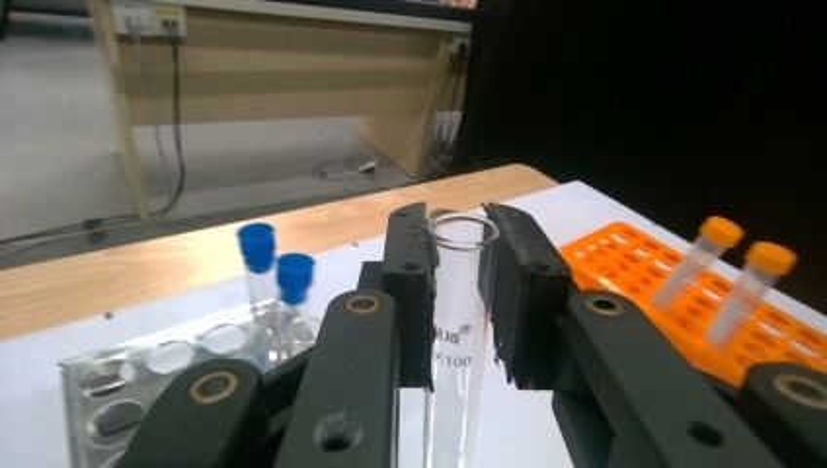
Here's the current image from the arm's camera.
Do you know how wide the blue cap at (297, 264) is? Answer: 0.5 inches.
